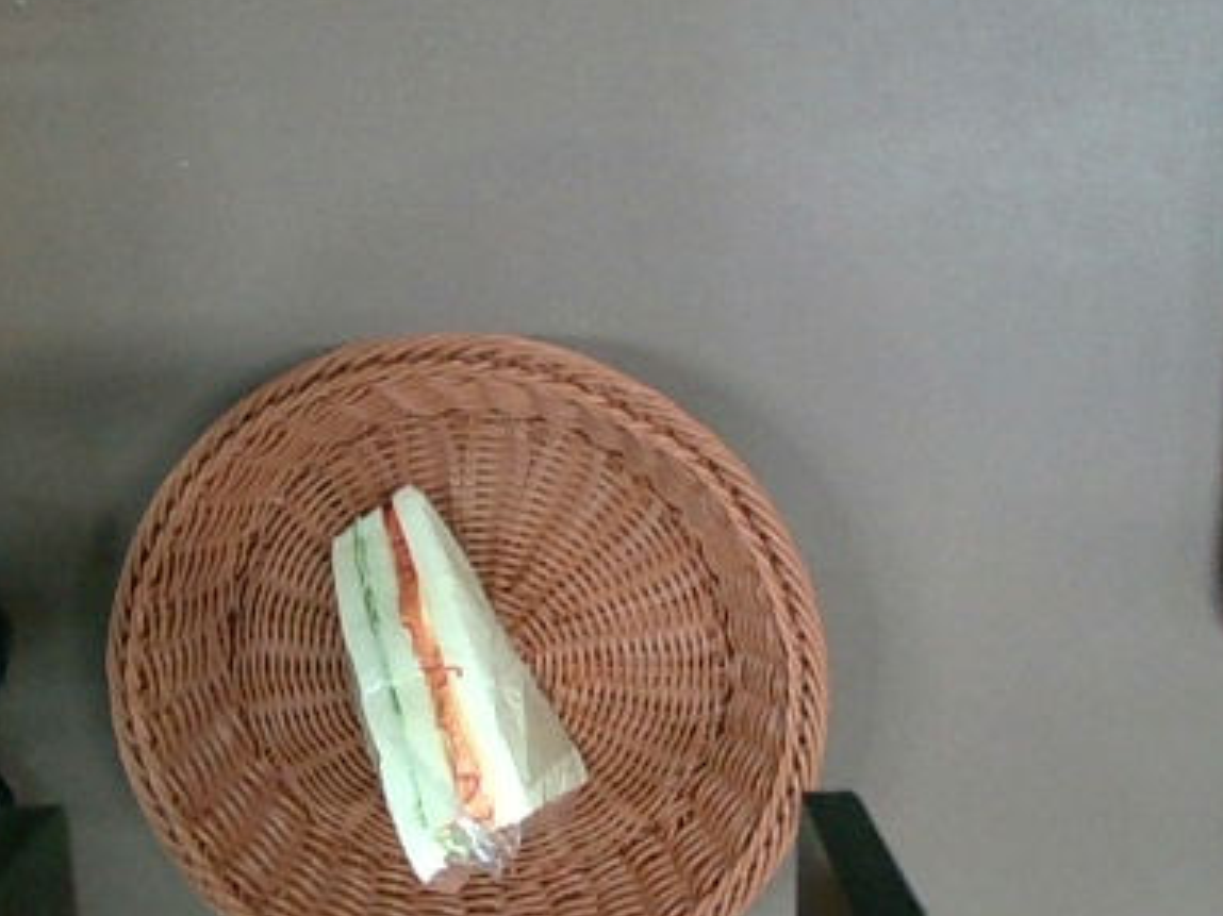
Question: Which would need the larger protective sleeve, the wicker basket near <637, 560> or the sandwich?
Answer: The wicker basket.

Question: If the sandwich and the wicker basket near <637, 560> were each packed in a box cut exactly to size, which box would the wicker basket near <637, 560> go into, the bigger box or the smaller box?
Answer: The bigger box.

